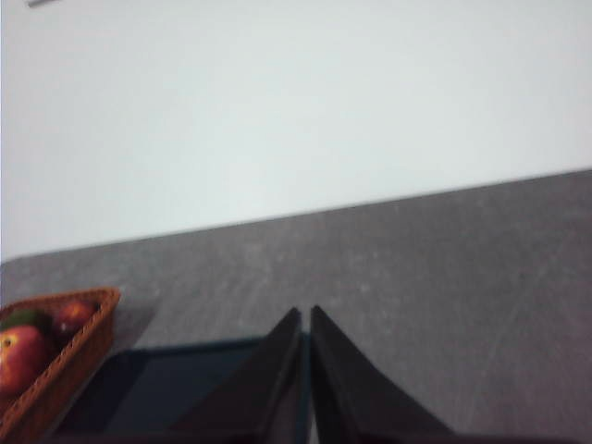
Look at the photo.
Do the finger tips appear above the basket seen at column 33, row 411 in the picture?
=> Yes
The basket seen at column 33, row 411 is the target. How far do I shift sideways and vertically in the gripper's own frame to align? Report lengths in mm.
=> 267 mm to the left / 253 mm down
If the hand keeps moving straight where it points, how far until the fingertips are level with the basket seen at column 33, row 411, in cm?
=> Around 21.2 cm
